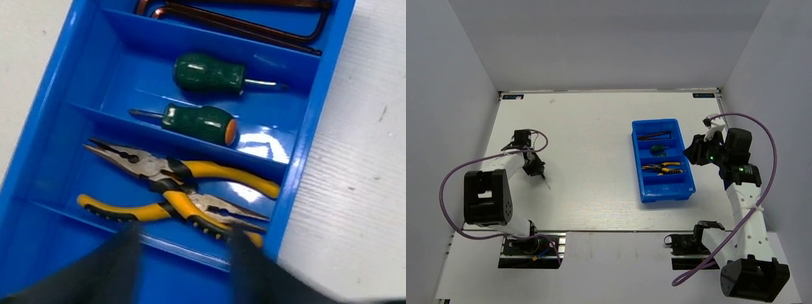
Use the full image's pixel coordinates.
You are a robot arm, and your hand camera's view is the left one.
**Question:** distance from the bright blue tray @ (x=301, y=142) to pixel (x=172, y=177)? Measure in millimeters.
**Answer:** 115 mm

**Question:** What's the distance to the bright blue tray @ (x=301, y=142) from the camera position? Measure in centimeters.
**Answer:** 25.6 cm

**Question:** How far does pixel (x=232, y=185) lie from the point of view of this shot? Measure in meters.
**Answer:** 0.335 m

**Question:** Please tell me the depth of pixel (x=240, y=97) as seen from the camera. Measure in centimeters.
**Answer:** 35.4 cm

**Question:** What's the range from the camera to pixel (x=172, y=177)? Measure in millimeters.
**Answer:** 326 mm

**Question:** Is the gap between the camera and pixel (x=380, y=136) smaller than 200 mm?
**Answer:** no

